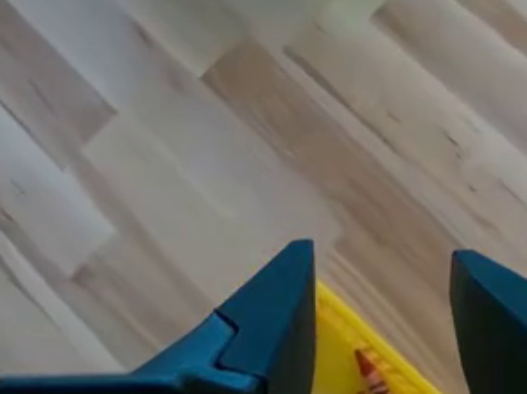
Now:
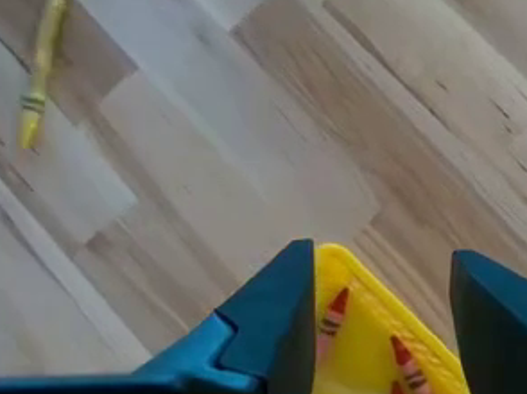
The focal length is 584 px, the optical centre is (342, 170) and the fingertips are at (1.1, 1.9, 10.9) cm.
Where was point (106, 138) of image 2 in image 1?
[89, 178]
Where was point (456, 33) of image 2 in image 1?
[405, 70]
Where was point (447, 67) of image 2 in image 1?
[397, 100]
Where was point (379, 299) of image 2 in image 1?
[341, 316]
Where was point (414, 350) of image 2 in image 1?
[376, 362]
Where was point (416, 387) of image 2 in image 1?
out of view
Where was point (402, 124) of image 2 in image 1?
[359, 154]
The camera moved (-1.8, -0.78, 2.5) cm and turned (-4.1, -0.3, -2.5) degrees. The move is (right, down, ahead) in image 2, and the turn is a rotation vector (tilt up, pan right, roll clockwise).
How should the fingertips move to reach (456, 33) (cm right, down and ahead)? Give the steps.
In image 1: (405, 70)
Lens distortion: small
Corrected for the turn = (405, 70) rotated by (4.1, 0.3, 2.5) degrees = (414, 29)
Disparity in x = 414 - 456 = -42 px
Pixels from centre = 414 - 342 = 72 px
Depth = (focal length · move right - pixels from centre · move ahead) / disparity = (584 · (-1.8) - 72 · 2.5) / (-42) = (-1051.2 - 180) / (-42) = -1231.2 / (-42) = 29.3 cm
Right of the camera = (x - centre x) · depth / focal length = (456 - 342) · 29.3 / 584 = 5.7 cm
Down from the camera = (y - centre y) · depth / focal length = (33 - 170) · 29.3 / 584 = -6.9 cm
Offset = (right, down, depth) - fingertips = (5.7, -6.9, 29.3) - (1.1, 1.9, 10.9) = (4.6, -8.8, 18.4) cm
Between the fingers? no
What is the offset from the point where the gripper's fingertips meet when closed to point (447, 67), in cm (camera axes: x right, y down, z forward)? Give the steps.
In image 1: (397, 100)
Lens distortion: small
Corrected for the turn = (397, 100) rotated by (4.1, 0.3, 2.5) degrees = (405, 60)
Disparity in x = 405 - 447 = -42 px
Pixels from centre = 405 - 342 = 63 px
Depth = (focal length · move right - pixels from centre · move ahead) / disparity = (584 · (-1.8) - 63 · 2.5) / (-42) = (-1051.2 - 157.5) / (-42) = -1208.7 / (-42) = 28.8 cm
Right of the camera = (x - centre x) · depth / focal length = (447 - 342) · 28.8 / 584 = 5.2 cm
Down from the camera = (y - centre y) · depth / focal length = (67 - 170) · 28.8 / 584 = -5.1 cm
Offset = (right, down, depth) - fingertips = (5.2, -5.1, 28.8) - (1.1, 1.9, 10.9) = (4.1, -7.0, 17.9) cm
Between the fingers? no
